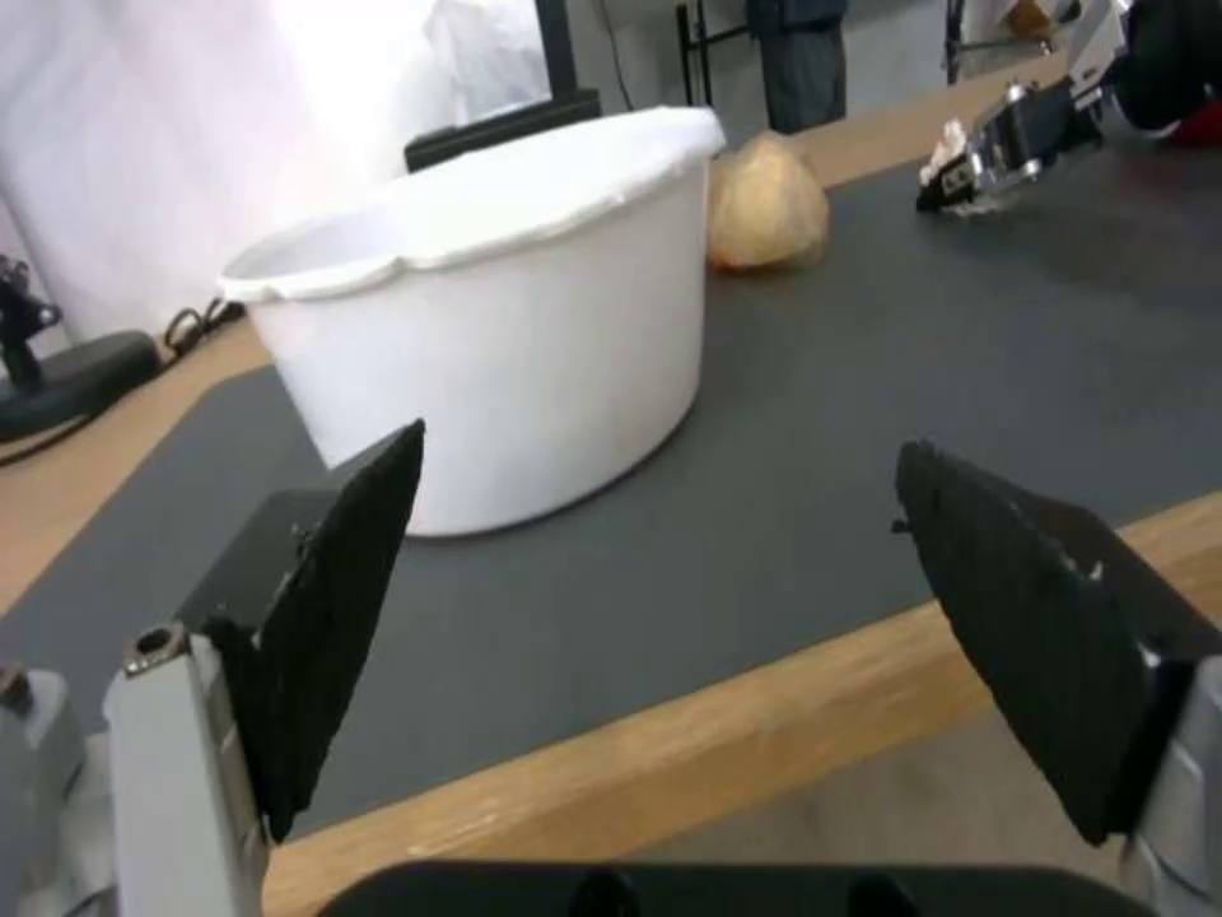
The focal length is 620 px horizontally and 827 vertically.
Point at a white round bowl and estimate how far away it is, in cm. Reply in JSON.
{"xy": [511, 333], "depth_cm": 20.5}
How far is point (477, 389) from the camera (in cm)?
21.3
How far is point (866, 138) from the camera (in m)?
0.650
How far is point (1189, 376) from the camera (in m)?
0.224
